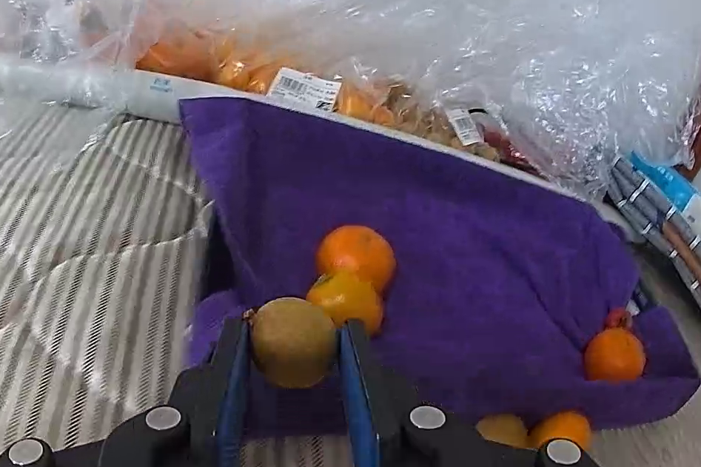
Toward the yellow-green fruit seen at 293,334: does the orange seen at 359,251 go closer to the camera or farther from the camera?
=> Closer.
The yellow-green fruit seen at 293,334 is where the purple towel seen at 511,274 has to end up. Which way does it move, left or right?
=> Left.
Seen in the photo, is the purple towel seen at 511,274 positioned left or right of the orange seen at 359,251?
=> Right.
